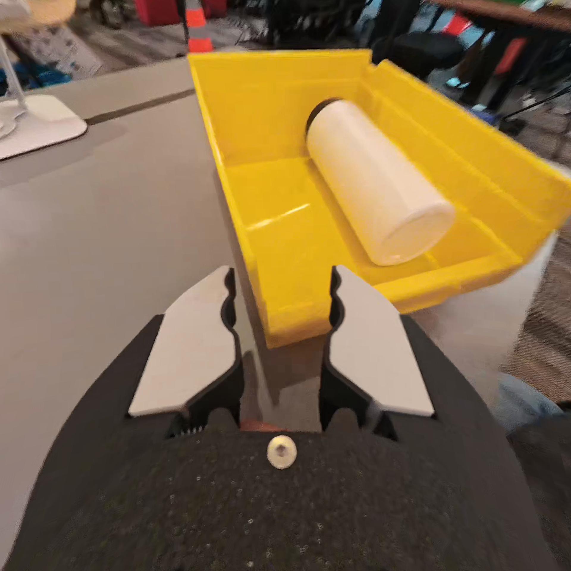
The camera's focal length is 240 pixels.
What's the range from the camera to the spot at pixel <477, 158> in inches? 7.6
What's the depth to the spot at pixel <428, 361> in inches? 2.9
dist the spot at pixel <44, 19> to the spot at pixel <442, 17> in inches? 237.4
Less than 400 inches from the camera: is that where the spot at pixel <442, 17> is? Yes
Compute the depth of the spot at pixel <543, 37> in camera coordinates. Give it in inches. 37.3
